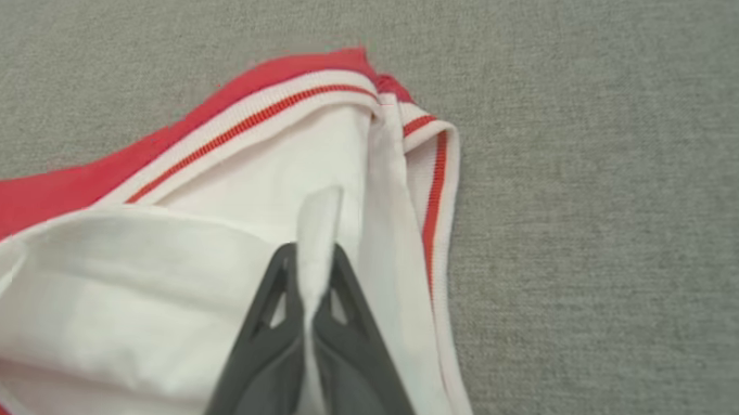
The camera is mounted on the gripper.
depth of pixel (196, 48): 9.1 inches
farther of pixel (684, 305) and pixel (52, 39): pixel (52, 39)
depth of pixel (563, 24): 7.9 inches
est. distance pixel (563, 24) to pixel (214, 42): 5.5 inches
